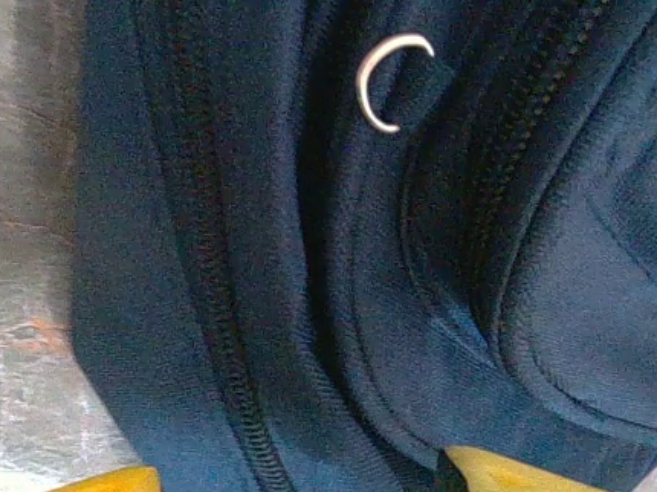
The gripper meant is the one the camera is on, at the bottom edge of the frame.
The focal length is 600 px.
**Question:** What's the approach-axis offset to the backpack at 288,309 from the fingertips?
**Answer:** Roughly 29 millimetres.

